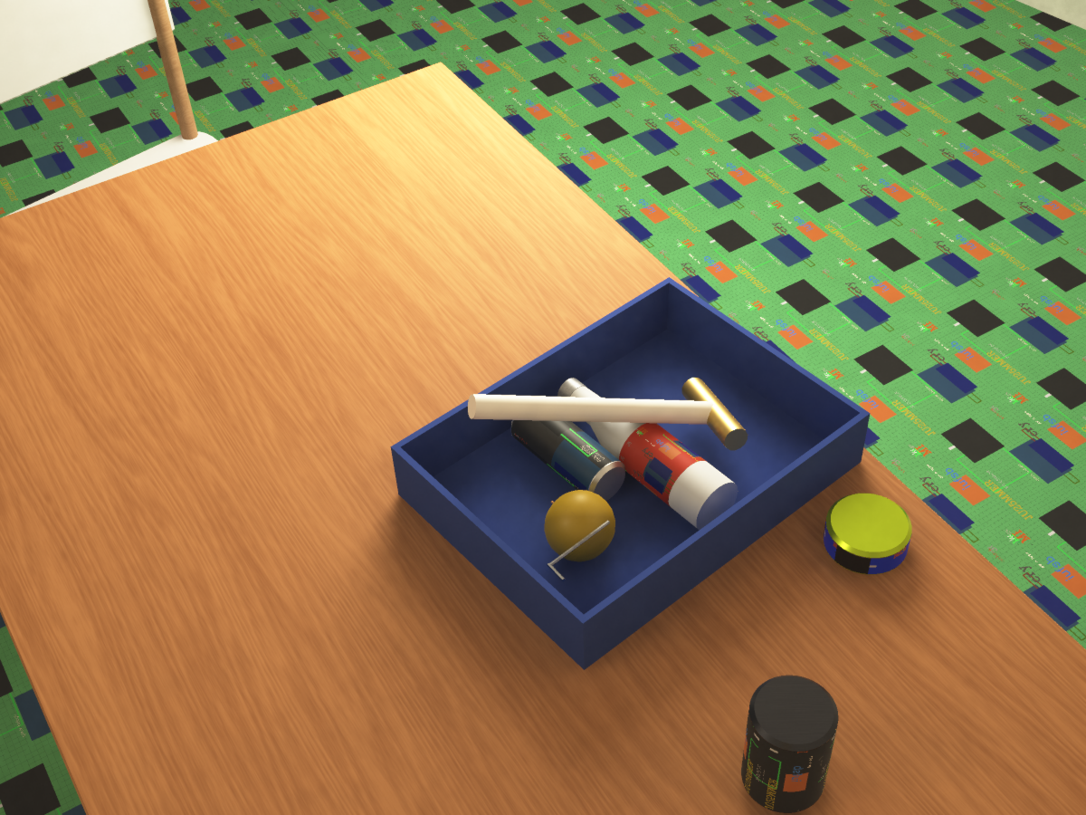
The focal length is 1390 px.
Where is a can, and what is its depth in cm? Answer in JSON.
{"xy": [867, 533], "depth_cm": 139.2}
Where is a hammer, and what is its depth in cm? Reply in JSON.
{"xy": [617, 410], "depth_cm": 143.7}
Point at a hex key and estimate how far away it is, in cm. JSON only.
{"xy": [572, 549], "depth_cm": 136.5}
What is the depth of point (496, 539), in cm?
135.2
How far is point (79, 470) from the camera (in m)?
1.539
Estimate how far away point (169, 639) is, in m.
1.374
